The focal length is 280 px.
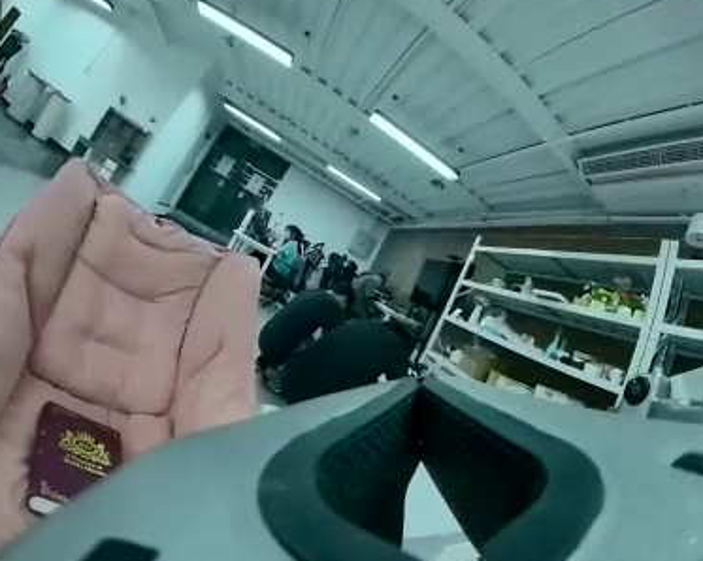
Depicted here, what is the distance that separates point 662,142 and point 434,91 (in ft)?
6.909

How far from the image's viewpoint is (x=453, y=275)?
11.813 feet

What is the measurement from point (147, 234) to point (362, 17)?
2491mm

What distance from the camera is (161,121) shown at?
3771 mm

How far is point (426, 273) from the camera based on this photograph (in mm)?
4144

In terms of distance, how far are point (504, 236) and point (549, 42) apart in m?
2.663

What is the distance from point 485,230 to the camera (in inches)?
156.22

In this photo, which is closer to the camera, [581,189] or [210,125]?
[581,189]

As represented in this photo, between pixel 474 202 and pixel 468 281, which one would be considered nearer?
pixel 468 281

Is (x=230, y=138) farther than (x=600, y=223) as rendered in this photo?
Yes

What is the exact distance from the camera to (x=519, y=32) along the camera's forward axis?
1.264 meters

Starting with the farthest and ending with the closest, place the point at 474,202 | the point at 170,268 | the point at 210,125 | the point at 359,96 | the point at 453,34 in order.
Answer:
the point at 210,125
the point at 474,202
the point at 359,96
the point at 453,34
the point at 170,268

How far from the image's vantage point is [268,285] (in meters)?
4.138

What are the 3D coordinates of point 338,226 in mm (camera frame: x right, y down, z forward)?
(-270, -1031, 5486)

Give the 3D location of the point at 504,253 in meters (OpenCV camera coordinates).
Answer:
(1.522, -0.250, 2.574)

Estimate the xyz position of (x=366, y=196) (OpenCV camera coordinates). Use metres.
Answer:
(0.264, -1.625, 5.377)

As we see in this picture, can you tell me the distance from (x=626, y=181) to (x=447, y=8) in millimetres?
1965

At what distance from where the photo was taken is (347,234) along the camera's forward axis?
5.587m

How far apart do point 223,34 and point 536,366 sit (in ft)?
16.575

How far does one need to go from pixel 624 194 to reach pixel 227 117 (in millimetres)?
6281

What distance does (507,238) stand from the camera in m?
3.428

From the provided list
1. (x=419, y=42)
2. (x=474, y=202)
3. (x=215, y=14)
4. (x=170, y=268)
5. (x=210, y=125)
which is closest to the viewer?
(x=170, y=268)

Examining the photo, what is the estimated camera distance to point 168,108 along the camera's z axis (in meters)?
3.759
